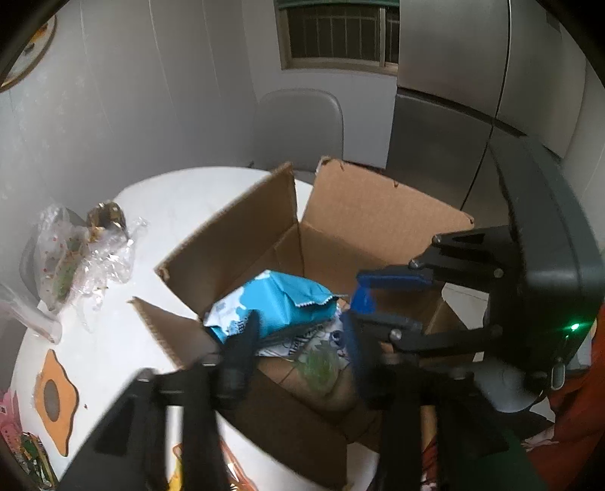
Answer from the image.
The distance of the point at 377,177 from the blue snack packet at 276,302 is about 5.0in.
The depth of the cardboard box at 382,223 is 7.3in.
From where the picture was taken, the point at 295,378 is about 9.2in away.
